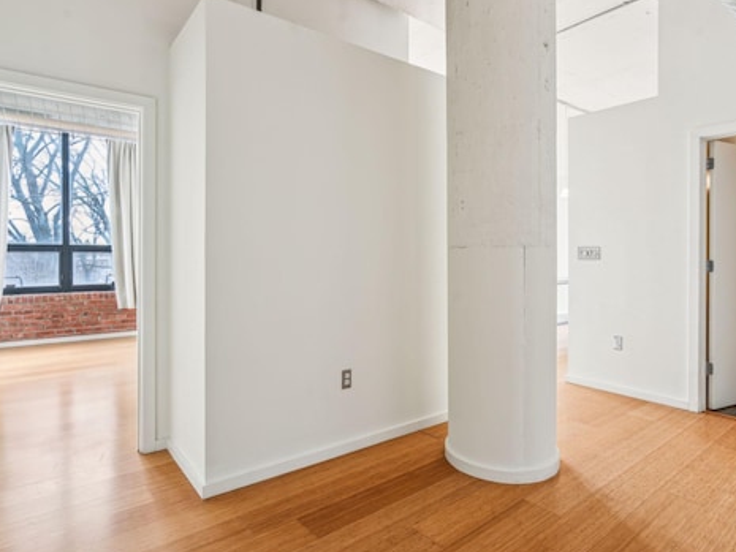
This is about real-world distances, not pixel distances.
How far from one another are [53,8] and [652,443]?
175 inches

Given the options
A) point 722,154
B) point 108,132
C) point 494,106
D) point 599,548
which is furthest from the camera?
point 108,132

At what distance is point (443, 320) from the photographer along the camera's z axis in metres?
3.34

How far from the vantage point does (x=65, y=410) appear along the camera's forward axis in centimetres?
378

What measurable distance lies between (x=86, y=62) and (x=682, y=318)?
4.51m

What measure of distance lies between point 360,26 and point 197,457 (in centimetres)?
347

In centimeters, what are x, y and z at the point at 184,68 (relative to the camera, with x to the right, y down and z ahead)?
(-105, -120, 260)

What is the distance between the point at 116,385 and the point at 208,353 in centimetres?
275

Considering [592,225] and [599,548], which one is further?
[592,225]

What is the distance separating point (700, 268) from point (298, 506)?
11.0 ft

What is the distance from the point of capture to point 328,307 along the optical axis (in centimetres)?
277

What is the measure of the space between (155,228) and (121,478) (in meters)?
1.44

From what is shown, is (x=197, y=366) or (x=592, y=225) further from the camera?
(x=592, y=225)

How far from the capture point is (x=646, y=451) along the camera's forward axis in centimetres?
286

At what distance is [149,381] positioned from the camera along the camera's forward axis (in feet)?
9.55

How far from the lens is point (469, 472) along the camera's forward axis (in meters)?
2.59

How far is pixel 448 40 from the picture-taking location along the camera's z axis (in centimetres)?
256

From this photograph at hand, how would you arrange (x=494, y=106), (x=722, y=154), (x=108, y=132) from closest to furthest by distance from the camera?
(x=494, y=106), (x=722, y=154), (x=108, y=132)

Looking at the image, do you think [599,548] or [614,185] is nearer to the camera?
[599,548]

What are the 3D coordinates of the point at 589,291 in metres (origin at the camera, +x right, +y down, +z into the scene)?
(2.06, 0.14, 4.19)

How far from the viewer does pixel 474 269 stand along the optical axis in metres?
2.52

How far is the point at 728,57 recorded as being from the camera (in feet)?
10.6

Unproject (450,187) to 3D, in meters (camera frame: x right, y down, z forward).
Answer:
(0.48, -0.52, 2.61)
